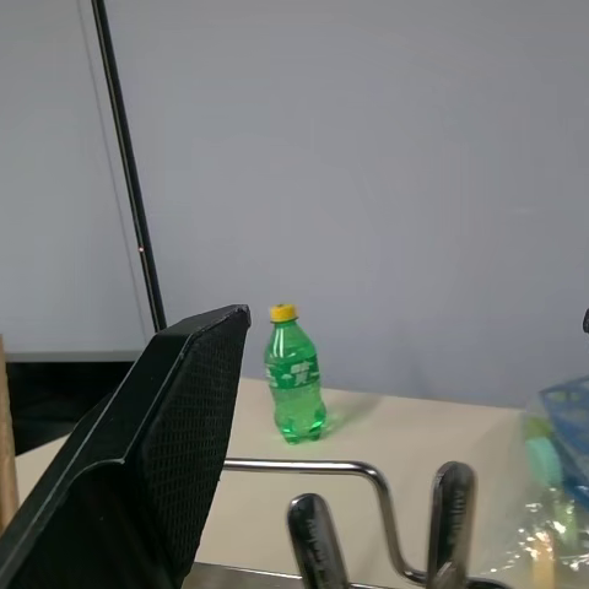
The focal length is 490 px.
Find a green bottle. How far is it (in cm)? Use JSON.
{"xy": [290, 356], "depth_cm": 56.2}
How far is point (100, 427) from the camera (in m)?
0.061
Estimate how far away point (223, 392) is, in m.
0.083
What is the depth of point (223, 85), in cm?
83.2
